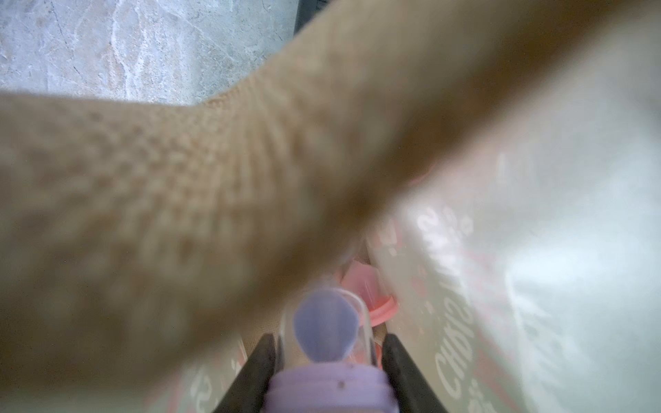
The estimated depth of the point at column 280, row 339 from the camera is 3.4 inches.
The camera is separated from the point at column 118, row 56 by 8.2 inches.
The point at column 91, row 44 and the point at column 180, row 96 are 3.3 inches apart.
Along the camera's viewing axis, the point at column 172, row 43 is 8.3 inches out.
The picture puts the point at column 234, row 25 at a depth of 8.4 inches.
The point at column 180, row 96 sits 8.5 inches from the camera.
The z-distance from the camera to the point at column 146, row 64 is 8.3 inches.
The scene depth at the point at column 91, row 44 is 8.1 inches.
